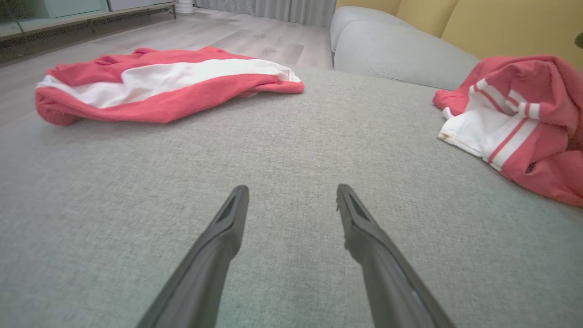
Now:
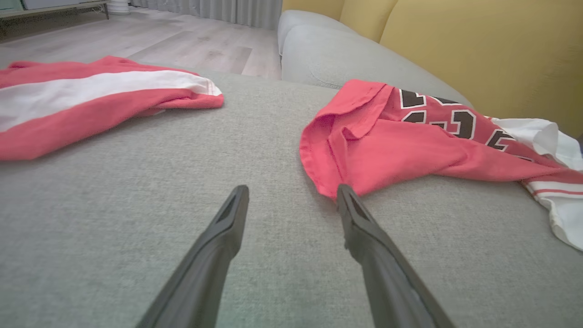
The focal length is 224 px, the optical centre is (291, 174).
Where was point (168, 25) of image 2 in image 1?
[227, 24]
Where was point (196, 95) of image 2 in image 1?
[281, 82]
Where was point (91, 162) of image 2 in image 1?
[209, 129]
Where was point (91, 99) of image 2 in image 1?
[207, 79]
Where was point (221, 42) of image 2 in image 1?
[275, 39]
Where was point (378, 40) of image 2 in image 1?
[439, 35]
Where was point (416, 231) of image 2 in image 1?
[494, 210]
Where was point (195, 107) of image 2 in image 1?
[281, 91]
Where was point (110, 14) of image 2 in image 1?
[177, 14]
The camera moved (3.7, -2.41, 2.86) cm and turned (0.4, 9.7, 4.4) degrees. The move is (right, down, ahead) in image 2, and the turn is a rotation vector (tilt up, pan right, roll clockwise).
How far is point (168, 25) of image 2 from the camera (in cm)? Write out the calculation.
Match in image 1: (227, 24)
Lens distortion: small
Without the rotation = (227, 24) rotated by (-0.4, -9.7, -4.4) degrees = (171, 23)
Shift in x = 171 − 168 = 3 px, too small to triangulate
Estimated depth ≈ 225.7 cm
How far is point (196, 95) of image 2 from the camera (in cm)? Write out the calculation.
Match in image 1: (281, 82)
Lens distortion: small
Without the rotation = (281, 82) rotated by (-0.4, -9.7, -4.4) degrees = (235, 84)
Shift in x = 235 − 196 = 39 px
Pixels from centre = 235 − 291 = -56 px
Depth = (focal length × move right − pixels from centre × move ahead) ÷ shift = (224 × 3.7 − (-56) × 2.86) ÷ 39 = (828.8 − (-160.16)) ÷ 39 = 988.96 ÷ 39 = 25.4 cm
